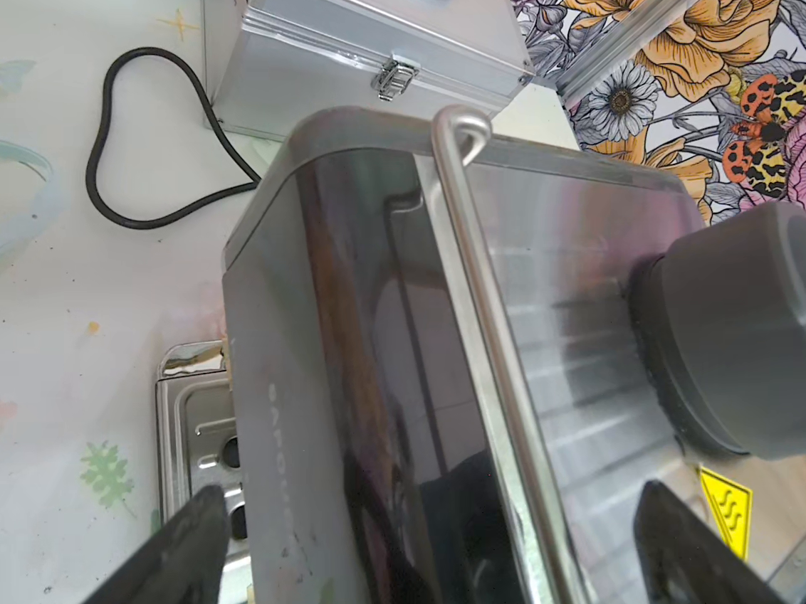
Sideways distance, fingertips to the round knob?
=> 3.7 inches right
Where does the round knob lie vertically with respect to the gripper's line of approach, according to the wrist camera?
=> 0.3 inches up
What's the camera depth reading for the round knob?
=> 5.3 inches
